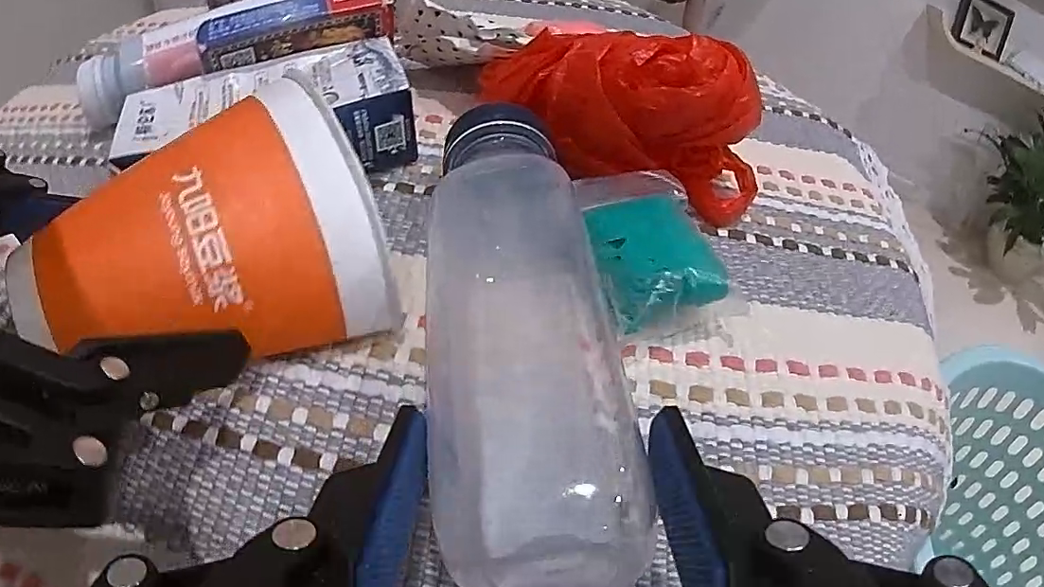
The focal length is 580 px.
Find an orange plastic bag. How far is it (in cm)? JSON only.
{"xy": [627, 102], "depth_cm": 19.9}
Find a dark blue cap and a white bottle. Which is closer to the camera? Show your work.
Dark blue cap: at (485, 123), depth ≈ 18.5 cm
White bottle: at (542, 499), depth ≈ 9.6 cm
Depths: 9.6 < 18.5
Closer: white bottle
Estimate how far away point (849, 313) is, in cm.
21.3
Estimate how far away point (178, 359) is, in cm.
11.7
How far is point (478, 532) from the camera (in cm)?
9.4
